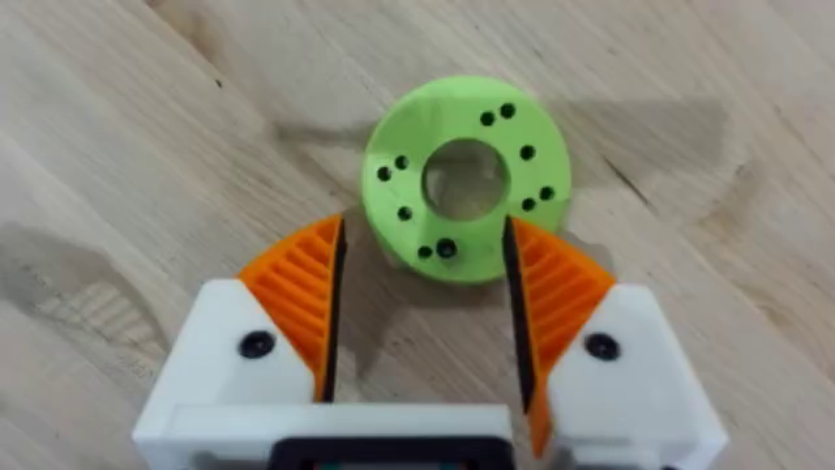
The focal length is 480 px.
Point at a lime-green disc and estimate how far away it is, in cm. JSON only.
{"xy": [462, 106], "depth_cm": 20.1}
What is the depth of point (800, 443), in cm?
22.9
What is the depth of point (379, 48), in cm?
21.9
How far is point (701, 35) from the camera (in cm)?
21.4
